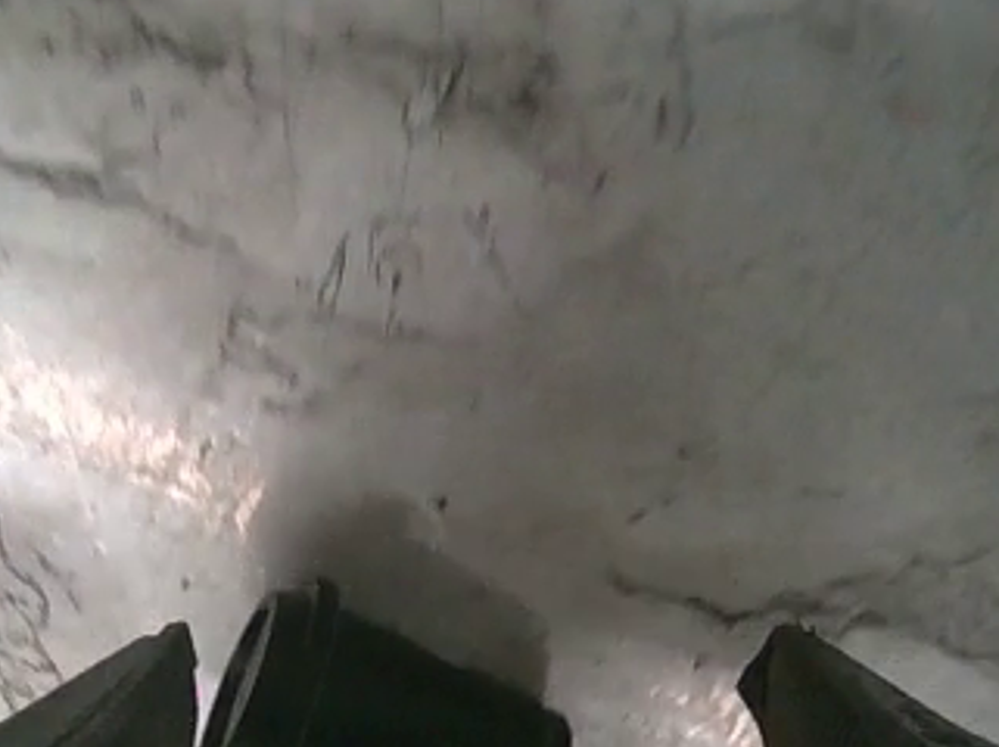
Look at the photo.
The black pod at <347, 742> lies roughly 15 mm from the fingertips.
